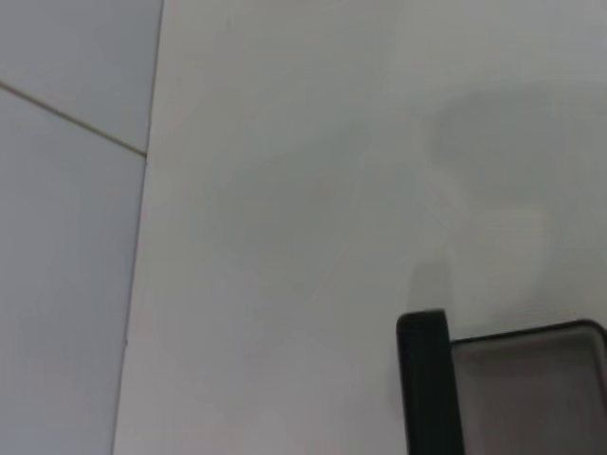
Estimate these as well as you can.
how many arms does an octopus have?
an octopus has eight arms.

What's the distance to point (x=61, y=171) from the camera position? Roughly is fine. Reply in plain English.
Measured from the camera, point (x=61, y=171) is 364 mm away.

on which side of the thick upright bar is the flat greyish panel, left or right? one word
right

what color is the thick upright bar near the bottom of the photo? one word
black

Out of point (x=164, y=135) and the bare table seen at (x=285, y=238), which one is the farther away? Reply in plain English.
Looking at point (x=164, y=135) and the bare table seen at (x=285, y=238), the one further back is point (x=164, y=135).

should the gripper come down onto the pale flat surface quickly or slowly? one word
slowly

